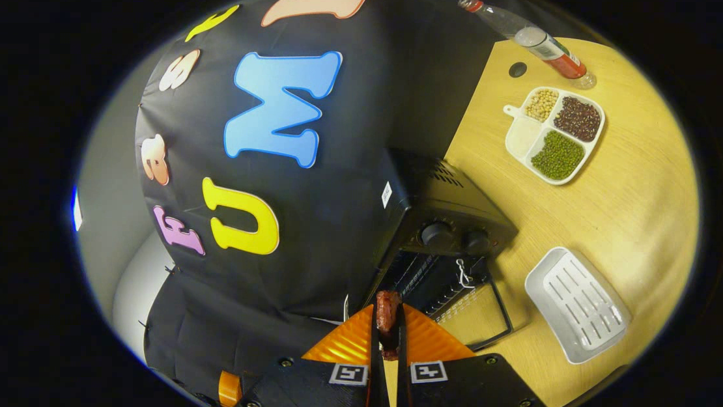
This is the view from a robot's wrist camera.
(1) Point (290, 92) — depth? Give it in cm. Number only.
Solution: 41.4
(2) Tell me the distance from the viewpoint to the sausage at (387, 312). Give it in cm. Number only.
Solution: 10.2
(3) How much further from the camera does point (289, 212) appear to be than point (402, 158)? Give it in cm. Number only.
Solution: 25.6
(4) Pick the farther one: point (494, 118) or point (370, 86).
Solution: point (370, 86)
